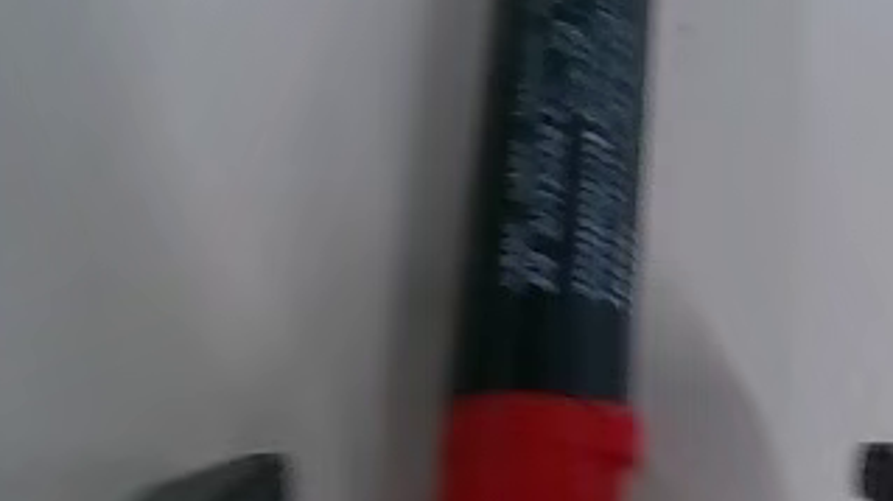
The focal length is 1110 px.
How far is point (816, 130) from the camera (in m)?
0.124
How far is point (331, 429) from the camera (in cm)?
10.9
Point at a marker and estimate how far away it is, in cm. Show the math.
Location: (538, 438)
Edge pixels: (467, 240), (637, 260)
Apparent size = √((637 − 467)² + (260 − 240)²) = 171 px
Physical size ≈ 1.6 cm
Depth = focal length × physical size / apparent size = 1110 × 1.6 / 171 = 10.4 cm
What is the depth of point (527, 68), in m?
0.105
